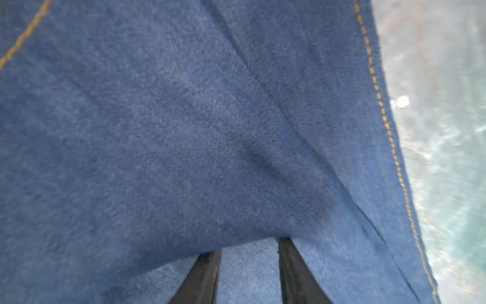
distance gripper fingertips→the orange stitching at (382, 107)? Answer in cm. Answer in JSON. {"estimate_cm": 10.7}
